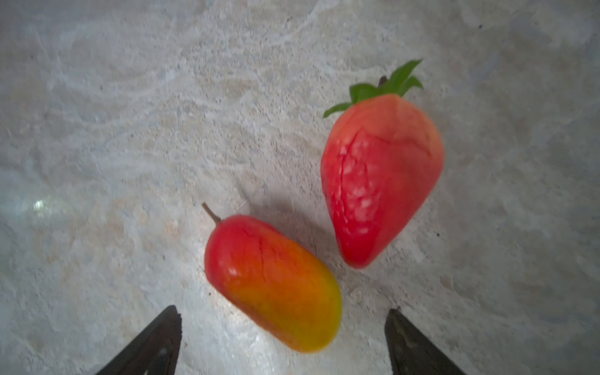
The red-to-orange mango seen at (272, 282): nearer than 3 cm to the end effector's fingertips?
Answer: yes
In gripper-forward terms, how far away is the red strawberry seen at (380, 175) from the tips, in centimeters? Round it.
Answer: 2
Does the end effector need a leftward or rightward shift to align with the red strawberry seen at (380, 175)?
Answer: right
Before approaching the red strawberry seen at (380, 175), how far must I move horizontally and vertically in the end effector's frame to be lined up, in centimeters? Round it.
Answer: right: 4, then up: 6
